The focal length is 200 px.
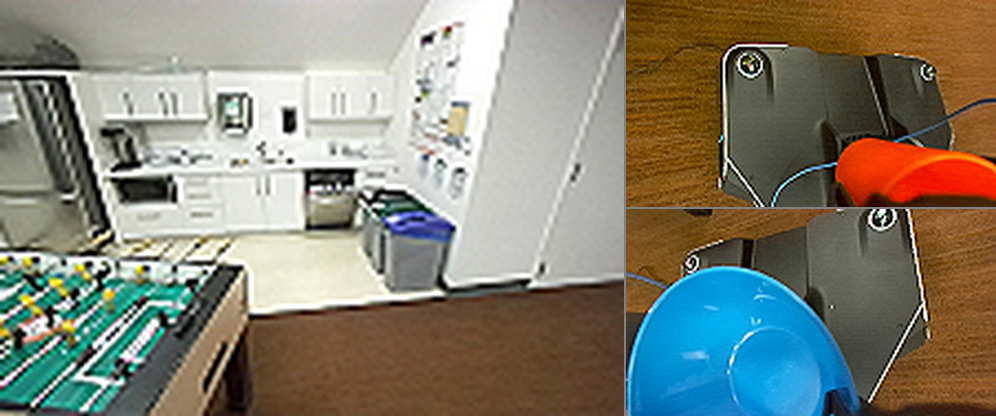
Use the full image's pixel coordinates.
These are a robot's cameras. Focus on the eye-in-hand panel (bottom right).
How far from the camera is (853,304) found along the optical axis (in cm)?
41.8

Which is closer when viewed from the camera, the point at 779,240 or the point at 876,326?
the point at 876,326

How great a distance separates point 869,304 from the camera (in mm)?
408

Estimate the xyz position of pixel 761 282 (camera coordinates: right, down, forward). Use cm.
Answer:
(-3.2, -1.9, 13.0)

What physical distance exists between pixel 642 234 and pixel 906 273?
3.962 ft

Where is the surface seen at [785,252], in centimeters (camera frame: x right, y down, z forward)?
(-6.9, -16.8, 55.1)

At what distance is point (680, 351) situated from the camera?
16.6cm

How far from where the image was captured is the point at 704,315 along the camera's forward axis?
0.165 meters

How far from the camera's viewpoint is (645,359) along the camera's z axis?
0.152m

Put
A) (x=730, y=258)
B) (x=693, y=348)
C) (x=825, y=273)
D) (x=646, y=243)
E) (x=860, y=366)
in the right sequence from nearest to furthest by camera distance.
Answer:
(x=693, y=348), (x=860, y=366), (x=825, y=273), (x=730, y=258), (x=646, y=243)

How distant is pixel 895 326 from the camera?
0.380 m

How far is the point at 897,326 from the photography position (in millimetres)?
379

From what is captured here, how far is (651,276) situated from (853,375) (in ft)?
3.471

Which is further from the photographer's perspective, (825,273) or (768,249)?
(768,249)

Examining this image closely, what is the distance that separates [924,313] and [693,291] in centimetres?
37.8

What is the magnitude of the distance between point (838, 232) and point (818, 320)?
40.5 cm

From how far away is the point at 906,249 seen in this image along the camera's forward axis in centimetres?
40.6
